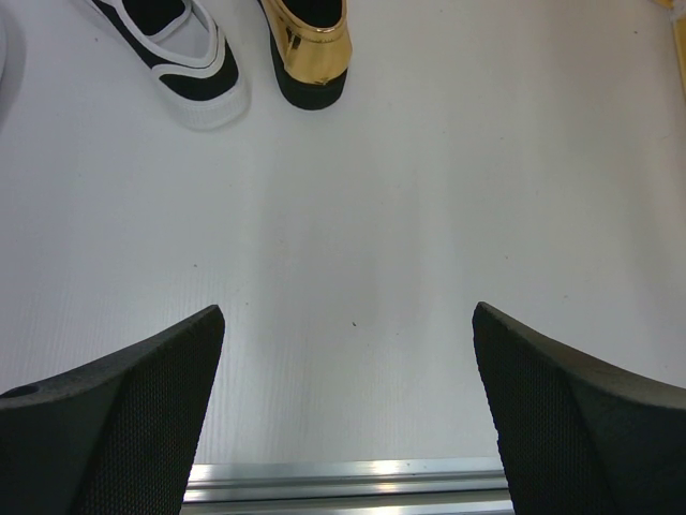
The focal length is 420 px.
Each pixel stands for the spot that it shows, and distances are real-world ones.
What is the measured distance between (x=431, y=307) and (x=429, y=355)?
0.049 metres

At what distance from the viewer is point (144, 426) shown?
9.2 centimetres

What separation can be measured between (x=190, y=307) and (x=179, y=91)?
192 mm

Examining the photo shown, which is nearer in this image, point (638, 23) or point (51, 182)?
point (51, 182)

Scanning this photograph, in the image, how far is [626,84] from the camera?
52.9 centimetres

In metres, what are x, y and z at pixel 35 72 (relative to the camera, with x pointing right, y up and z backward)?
(-0.295, 0.176, -0.391)

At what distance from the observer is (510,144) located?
0.482 meters

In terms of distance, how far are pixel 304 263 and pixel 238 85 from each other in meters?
0.177

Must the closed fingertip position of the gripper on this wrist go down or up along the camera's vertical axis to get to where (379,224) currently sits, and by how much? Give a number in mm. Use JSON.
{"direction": "up", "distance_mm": 54}

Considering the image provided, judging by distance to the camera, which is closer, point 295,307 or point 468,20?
point 295,307

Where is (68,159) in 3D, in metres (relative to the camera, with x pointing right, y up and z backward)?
(-0.261, 0.093, -0.385)

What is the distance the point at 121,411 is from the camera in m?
0.083

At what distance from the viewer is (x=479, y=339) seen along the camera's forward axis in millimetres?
140

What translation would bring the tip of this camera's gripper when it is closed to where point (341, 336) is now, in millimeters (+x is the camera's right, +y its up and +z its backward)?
(-6, -57, -263)

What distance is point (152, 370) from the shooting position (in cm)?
9.6

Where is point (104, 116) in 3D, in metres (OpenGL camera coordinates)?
(-0.235, 0.137, -0.398)

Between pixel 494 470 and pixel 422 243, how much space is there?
9.58 inches

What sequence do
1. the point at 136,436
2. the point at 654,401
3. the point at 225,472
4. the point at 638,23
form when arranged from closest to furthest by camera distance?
the point at 654,401, the point at 136,436, the point at 225,472, the point at 638,23

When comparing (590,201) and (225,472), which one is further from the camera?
(590,201)

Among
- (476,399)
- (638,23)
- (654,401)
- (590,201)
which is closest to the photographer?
(654,401)

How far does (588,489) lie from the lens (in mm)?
76

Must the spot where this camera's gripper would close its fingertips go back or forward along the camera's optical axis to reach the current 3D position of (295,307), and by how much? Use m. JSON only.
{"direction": "forward", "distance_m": 0.258}

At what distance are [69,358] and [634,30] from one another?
75.0cm

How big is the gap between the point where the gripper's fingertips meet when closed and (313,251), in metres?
0.273

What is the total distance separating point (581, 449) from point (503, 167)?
0.441 metres

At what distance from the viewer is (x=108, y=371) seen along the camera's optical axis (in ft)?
0.285

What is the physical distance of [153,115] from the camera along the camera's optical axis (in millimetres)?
407
